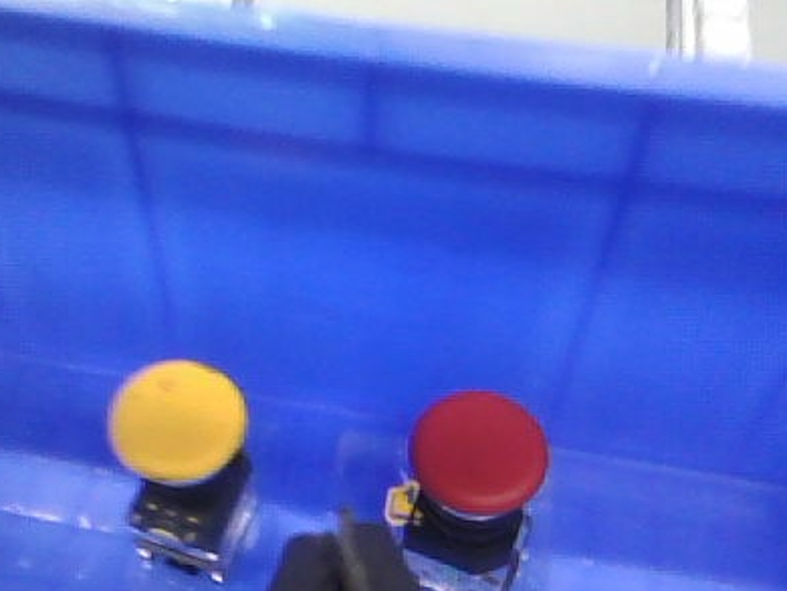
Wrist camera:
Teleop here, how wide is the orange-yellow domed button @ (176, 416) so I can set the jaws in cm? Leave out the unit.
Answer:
3.7
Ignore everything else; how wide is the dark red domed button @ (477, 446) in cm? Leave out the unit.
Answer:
3.7
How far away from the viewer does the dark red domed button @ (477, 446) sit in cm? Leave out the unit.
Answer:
26.6
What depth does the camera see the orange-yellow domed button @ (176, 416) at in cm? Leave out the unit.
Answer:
27.0
